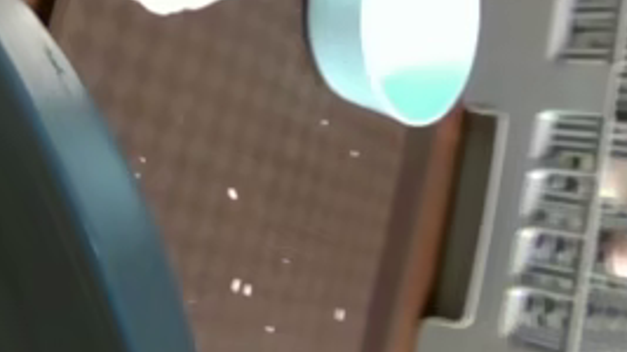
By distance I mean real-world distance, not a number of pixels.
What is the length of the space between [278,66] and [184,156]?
0.260ft

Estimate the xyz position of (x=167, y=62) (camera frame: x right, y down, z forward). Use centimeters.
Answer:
(-6.7, -5.2, 34.0)

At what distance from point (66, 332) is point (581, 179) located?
0.46m

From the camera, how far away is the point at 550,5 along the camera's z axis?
1.793 ft

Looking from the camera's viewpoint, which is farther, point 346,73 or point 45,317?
point 346,73

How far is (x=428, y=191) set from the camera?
54.6cm

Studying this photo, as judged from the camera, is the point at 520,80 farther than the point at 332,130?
Yes

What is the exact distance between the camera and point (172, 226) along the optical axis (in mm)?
354

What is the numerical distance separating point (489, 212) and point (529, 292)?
58mm

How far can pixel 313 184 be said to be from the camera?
44.0 cm

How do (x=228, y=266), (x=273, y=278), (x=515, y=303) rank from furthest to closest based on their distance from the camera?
(x=515, y=303)
(x=273, y=278)
(x=228, y=266)

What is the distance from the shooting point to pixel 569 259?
1.703ft

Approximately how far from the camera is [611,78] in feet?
1.71

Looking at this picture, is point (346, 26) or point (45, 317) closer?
point (45, 317)

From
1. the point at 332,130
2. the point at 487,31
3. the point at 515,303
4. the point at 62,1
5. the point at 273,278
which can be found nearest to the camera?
the point at 62,1

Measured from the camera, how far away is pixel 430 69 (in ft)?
1.54

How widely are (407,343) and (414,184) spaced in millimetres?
113

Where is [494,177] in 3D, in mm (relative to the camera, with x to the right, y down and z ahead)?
(121, 0, 551)

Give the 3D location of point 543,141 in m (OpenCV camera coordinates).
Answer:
(0.150, -0.024, 0.539)

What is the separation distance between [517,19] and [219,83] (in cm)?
27.5

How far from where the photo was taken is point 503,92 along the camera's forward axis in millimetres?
555

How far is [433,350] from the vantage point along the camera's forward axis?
554mm

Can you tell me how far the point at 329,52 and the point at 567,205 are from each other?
21.0cm
